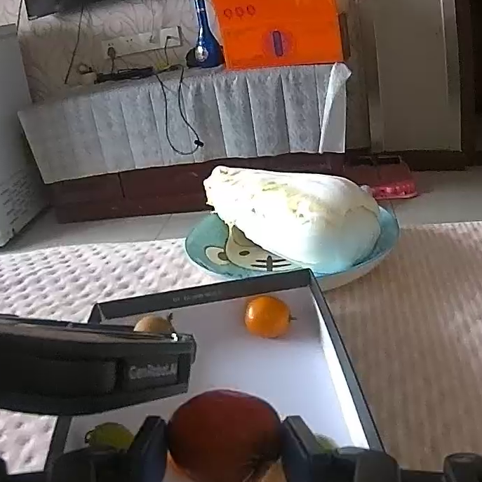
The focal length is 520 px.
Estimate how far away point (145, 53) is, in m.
2.01
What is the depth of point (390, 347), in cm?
36.7
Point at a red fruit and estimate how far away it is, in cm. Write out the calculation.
Pixel: (222, 438)
Edge pixels: (182, 404), (266, 469)
Apparent size = √((266 − 182)² + (469 − 404)²) = 106 px
Physical size ≈ 2.8 cm
Depth = focal length × physical size / apparent size = 520 × 2.8 / 106 = 13.7 cm
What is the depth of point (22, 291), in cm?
54.5
